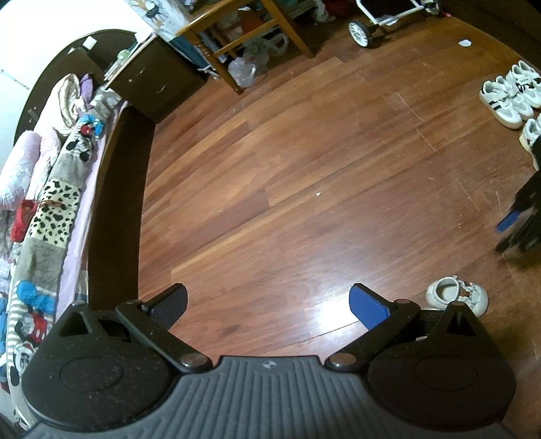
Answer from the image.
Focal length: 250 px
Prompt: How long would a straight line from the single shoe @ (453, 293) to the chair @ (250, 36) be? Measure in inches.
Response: ~43.6 inches.

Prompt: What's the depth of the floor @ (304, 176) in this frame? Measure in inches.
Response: ~27.4 inches.

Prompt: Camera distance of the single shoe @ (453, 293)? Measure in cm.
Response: ~35.0 centimeters.

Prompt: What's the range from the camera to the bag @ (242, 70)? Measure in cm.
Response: ~106.3 centimeters.

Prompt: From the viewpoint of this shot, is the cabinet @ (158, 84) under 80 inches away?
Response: Yes.

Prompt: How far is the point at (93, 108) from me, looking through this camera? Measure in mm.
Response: ~1128 millimeters.

